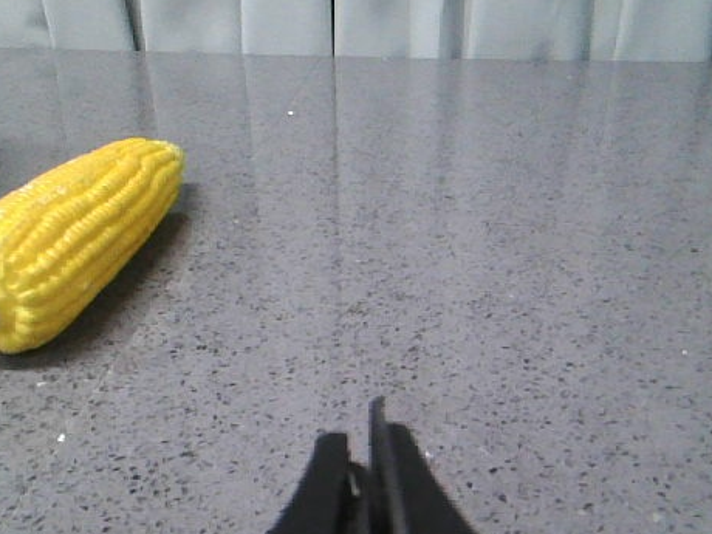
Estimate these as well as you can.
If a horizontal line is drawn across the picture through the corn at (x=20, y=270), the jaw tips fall below it.
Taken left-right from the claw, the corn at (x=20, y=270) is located 11.9 centimeters left.
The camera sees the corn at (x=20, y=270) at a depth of 26.6 centimeters.
